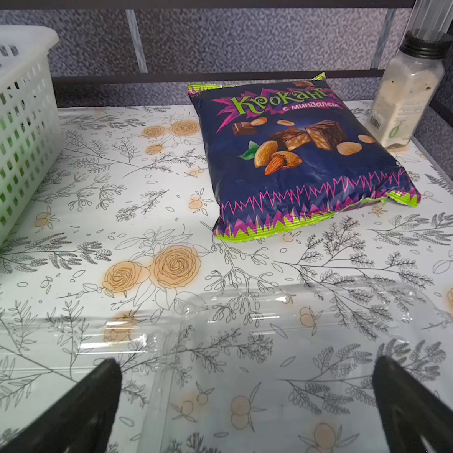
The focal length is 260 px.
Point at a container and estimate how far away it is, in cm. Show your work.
Position in the image: (415, 71)
Endpoints: (383, 74), (430, 99)
Size in pixels = √((430 − 383)² + (99 − 74)²) = 53 px
Actual size ≈ 5.9 cm
Distance = focal length × actual size ÷ size in pixels = 260 × 5.9 ÷ 53 = 28.9 cm
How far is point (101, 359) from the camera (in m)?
0.161
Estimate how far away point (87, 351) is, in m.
0.164
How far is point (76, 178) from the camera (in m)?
0.266
